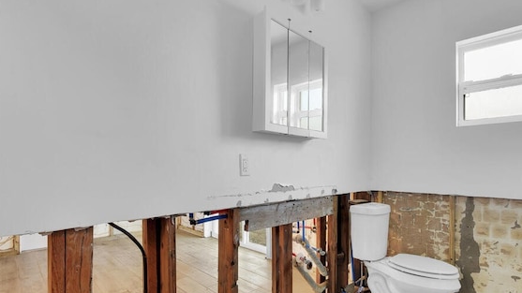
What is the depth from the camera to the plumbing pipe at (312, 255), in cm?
218.6
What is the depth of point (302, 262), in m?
2.31
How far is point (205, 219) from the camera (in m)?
1.40
